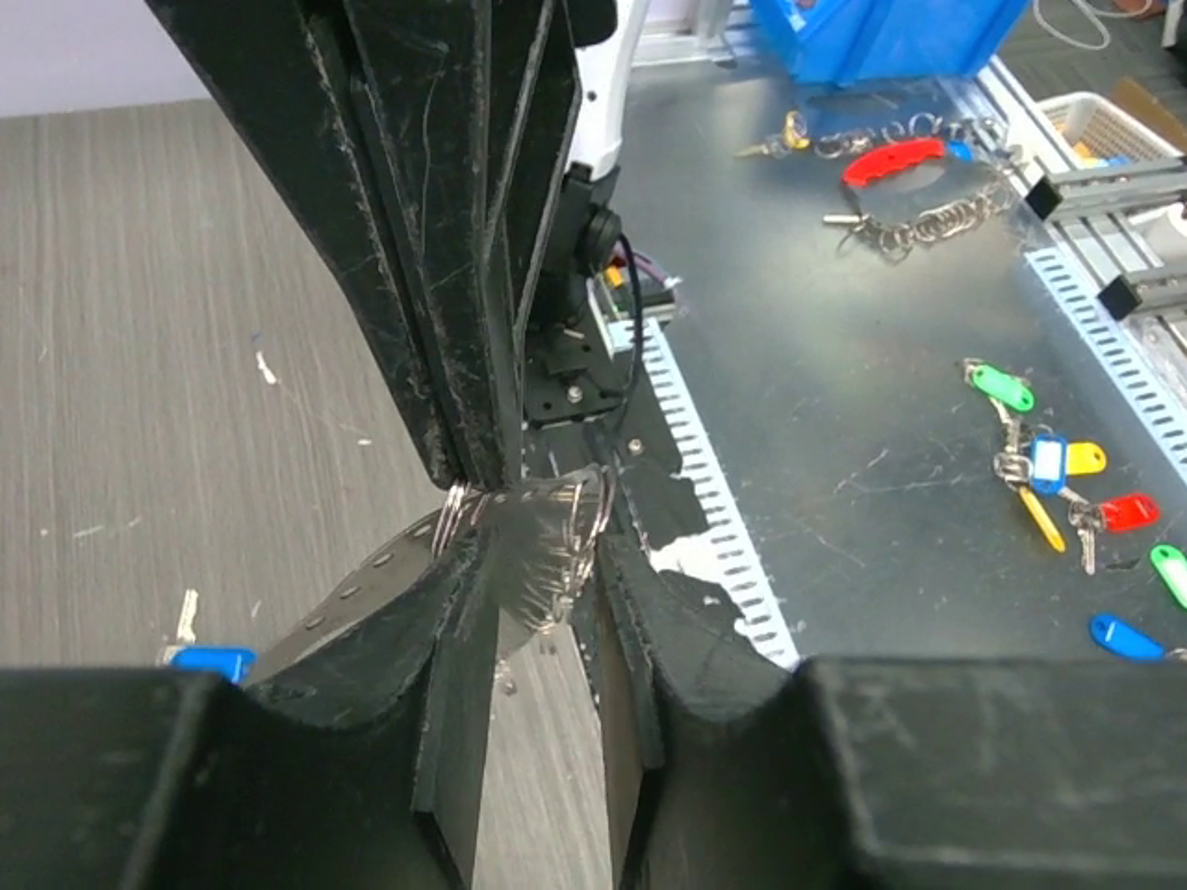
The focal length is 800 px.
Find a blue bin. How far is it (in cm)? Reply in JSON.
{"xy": [846, 41], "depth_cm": 70.9}
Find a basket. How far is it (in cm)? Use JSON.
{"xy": [1093, 125], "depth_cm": 151.0}
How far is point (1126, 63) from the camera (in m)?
2.241
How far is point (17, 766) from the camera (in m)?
0.032
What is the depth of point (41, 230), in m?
0.582
